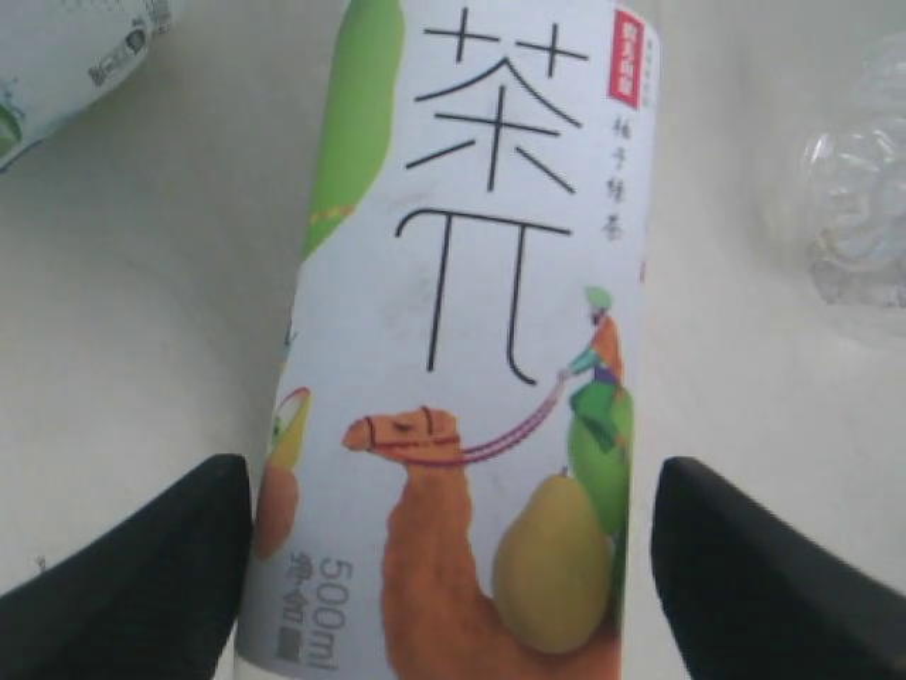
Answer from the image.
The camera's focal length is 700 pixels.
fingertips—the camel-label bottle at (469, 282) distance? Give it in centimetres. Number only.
4.1
